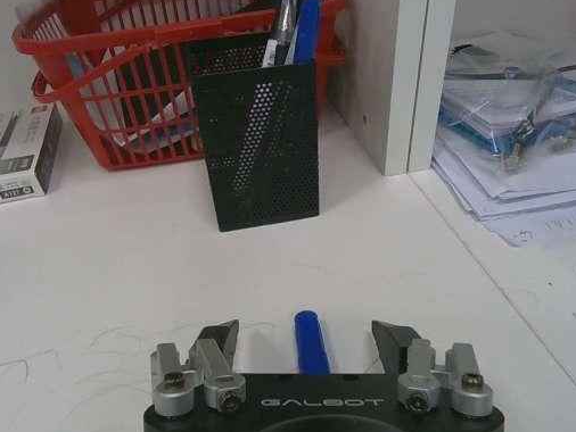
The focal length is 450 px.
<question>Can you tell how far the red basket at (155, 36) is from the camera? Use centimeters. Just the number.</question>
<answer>30.1</answer>
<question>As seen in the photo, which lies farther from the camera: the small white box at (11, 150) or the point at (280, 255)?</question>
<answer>small white box at (11, 150)</answer>
